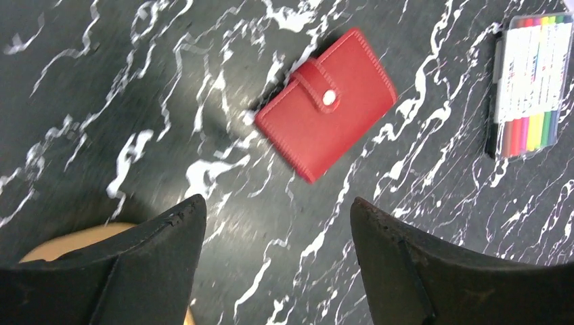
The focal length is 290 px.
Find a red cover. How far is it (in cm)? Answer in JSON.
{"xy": [338, 96], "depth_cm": 22.1}
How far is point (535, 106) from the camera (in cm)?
32.1
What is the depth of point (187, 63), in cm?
20.1
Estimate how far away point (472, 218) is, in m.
0.353
